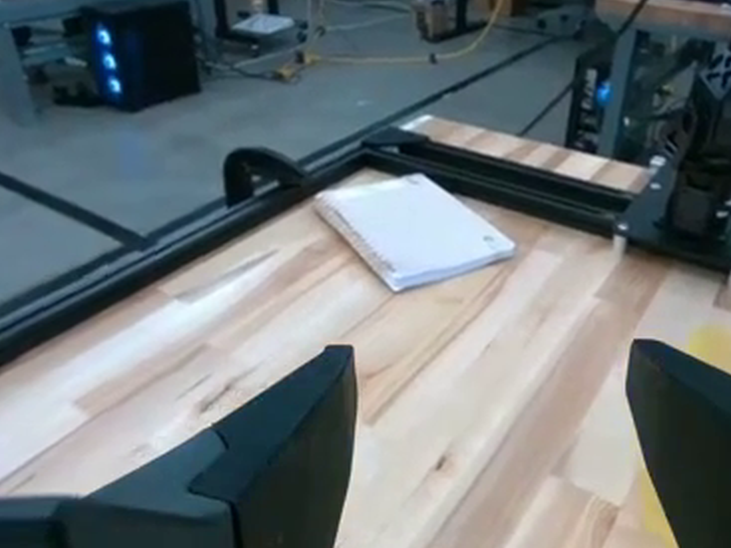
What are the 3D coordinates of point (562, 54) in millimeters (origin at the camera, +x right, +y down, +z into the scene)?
(1336, -1484, 4214)

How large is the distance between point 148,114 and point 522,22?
2897 millimetres

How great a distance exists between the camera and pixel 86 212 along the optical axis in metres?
2.504

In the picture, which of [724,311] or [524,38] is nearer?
[724,311]

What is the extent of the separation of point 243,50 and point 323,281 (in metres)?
3.957

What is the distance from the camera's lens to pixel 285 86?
12.220 ft

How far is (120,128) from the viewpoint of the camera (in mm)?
3217

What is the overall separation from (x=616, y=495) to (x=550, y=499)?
0.128 feet

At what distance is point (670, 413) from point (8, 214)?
2.785 metres

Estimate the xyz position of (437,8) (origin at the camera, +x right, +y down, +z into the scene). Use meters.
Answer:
(0.524, -1.917, 4.588)

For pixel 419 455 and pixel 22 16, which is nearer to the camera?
pixel 419 455

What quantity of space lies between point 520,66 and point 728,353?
385.2 centimetres

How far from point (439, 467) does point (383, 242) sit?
0.250 meters

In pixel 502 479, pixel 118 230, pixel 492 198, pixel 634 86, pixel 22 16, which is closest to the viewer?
pixel 502 479

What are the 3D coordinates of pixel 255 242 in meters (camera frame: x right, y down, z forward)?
(-0.101, -0.030, 0.622)

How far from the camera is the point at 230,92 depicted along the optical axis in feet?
12.016

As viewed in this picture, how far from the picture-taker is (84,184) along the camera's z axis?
270.9cm

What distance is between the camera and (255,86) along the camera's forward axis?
3728 millimetres

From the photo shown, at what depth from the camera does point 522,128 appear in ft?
10.229

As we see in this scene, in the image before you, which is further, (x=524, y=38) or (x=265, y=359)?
(x=524, y=38)

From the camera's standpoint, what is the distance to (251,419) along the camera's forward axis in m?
0.078

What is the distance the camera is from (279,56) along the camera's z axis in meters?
4.083

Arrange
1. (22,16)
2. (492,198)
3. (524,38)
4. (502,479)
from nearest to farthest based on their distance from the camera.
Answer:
(502,479)
(492,198)
(22,16)
(524,38)
